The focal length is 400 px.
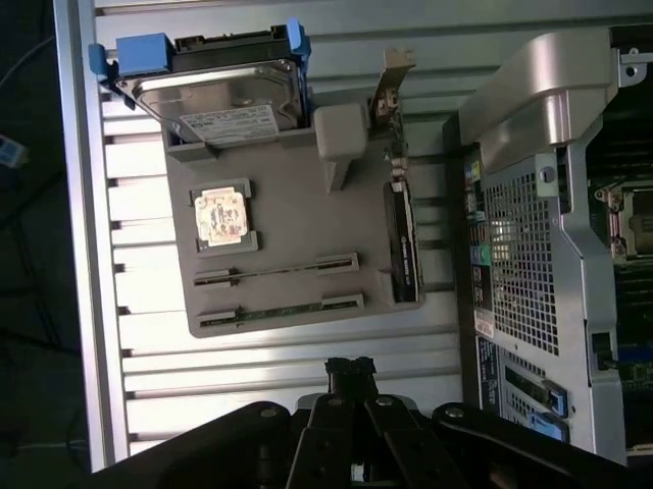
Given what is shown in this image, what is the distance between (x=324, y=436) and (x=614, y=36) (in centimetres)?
24.1

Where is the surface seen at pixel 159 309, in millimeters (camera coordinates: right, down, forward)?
(-153, 55, 369)

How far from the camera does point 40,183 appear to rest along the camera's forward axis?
1.171 meters

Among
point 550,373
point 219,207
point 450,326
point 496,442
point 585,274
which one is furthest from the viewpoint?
point 450,326

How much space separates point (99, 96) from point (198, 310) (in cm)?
21.7

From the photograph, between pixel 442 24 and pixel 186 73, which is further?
pixel 442 24

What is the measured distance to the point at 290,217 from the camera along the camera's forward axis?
358 millimetres

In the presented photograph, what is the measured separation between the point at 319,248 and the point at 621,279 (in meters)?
0.273

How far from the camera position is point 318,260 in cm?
34.5

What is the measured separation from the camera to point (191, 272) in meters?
0.359

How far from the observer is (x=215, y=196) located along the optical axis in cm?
34.6

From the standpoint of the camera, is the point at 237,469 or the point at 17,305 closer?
the point at 237,469

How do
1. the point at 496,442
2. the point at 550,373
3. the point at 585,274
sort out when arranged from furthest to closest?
the point at 550,373 → the point at 585,274 → the point at 496,442

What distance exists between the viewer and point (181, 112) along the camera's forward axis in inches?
10.17

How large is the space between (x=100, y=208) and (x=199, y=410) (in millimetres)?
207

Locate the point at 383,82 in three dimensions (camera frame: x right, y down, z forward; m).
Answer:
(0.038, -0.111, 0.265)

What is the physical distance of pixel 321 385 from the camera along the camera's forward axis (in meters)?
0.368

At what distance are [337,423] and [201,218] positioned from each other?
0.282 meters

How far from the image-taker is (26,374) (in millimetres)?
1172

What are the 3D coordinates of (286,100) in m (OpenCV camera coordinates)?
(-0.026, -0.098, 0.264)

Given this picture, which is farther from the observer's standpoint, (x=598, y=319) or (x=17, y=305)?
(x=17, y=305)

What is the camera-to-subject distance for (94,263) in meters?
0.369

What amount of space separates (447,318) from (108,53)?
396 millimetres
